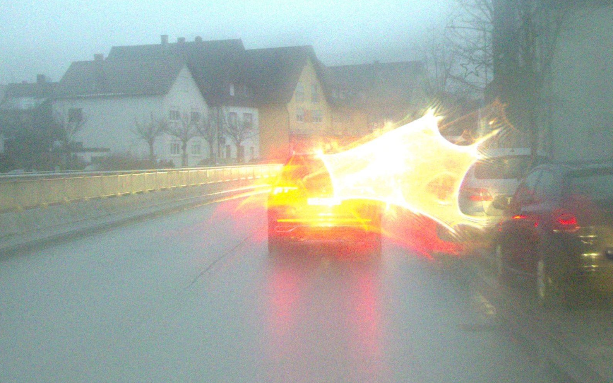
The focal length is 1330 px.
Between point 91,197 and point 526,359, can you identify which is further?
point 91,197

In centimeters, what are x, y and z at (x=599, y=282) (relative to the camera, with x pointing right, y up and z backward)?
(277, -86, -1254)

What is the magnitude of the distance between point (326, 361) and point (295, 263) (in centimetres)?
985

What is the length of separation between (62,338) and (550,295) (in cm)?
486

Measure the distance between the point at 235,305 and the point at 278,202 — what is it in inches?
232

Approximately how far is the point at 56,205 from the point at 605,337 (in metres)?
16.7

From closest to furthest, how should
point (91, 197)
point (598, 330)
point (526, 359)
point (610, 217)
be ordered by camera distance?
point (526, 359) → point (598, 330) → point (610, 217) → point (91, 197)

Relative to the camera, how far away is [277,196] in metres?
20.0

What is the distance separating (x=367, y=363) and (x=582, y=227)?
3.50 metres

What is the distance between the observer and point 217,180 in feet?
164

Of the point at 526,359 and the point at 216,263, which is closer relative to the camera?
the point at 526,359

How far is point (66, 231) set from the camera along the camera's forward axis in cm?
2498

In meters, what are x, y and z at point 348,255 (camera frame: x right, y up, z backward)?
(0.64, -0.95, -19.93)

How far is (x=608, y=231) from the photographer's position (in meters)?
12.5

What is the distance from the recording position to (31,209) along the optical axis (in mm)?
24379

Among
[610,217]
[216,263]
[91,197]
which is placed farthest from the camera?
[91,197]

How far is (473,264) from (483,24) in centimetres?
390

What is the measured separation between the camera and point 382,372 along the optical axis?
381 inches

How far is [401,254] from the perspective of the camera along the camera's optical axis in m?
20.0

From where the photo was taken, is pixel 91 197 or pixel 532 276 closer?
pixel 532 276

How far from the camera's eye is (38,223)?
947 inches

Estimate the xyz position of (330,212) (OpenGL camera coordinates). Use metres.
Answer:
(0.37, -0.31, -20.03)

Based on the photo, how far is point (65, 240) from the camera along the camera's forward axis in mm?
23108
